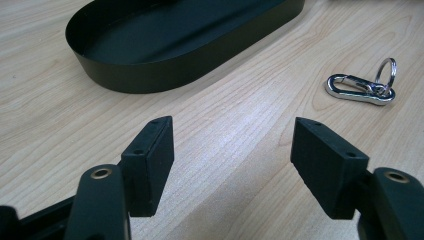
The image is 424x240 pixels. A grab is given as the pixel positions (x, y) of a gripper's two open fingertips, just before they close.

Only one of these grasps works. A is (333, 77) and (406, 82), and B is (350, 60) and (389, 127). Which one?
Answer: A

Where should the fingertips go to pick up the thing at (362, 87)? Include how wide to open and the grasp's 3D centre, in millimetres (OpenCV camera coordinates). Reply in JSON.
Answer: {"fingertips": [[343, 84], [401, 87]], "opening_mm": 43, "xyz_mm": [127, -27, 171]}

